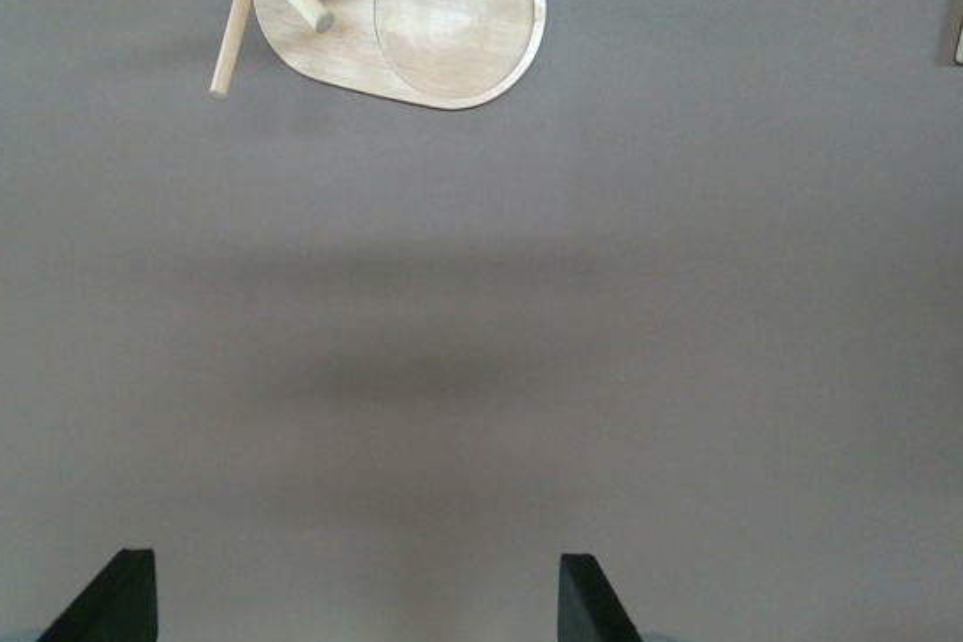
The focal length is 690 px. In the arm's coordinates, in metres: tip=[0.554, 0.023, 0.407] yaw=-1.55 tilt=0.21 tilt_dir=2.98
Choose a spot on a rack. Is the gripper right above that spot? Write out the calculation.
Rack: at (427, 7)
Spot straight below the gripper: (410, 236)
Error right in the image ≈ 0.015 m
Error up in the image ≈ 0.173 m
Image right, in the arm's axes = (cos(yaw), sin(yaw)) = (cos(-1.55), sin(-1.55)) = (0.021, -1.000)
Image up, in the arm's axes = (-sin(yaw), cos(yaw)) = (1.000, 0.021)
Move = error right × image right + error up × image up = 0.015 × (0.021, -1.000) + 0.173 × (1.000, 0.021) = (0.173, -0.011) m
Goal = tip + move = (0.554, 0.023) + (0.173, -0.011) = (0.727, 0.012) m
Length of the move = √(0.173² + (-0.011)²) = 0.173 m
Lined up (within 0.02 m)? 0.173 ≥ 0.02, so no
